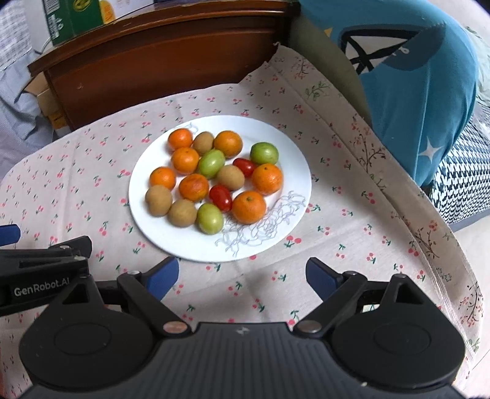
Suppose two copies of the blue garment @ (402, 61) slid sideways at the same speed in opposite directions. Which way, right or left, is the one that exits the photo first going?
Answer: right
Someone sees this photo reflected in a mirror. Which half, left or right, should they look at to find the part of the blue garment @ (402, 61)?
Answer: left
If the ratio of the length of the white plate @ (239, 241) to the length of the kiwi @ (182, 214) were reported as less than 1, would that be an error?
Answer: yes
